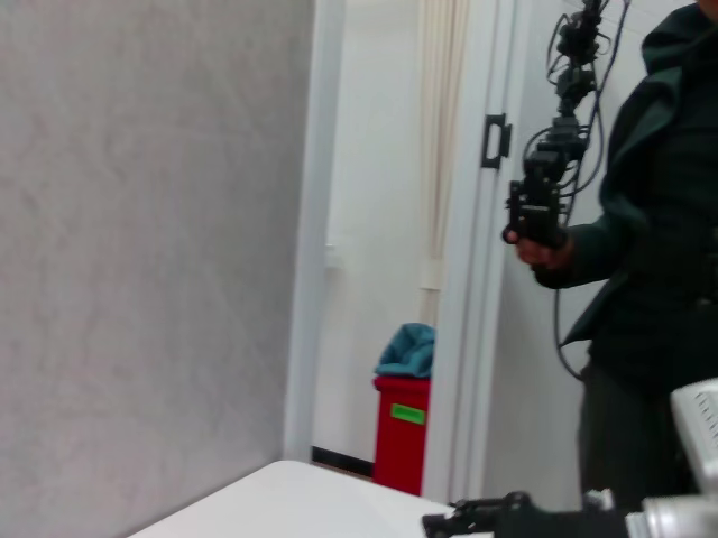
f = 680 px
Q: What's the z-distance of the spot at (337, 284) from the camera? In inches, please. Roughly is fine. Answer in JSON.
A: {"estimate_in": 113}
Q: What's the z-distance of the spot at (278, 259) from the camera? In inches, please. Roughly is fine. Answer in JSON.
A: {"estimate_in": 39}
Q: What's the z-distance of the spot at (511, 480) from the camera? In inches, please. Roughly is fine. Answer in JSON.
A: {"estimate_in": 74}
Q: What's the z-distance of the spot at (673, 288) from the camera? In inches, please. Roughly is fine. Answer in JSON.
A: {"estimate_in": 40}
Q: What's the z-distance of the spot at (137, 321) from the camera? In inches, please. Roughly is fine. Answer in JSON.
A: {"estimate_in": 29}
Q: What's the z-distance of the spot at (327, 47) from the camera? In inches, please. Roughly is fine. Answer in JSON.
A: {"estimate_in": 40}
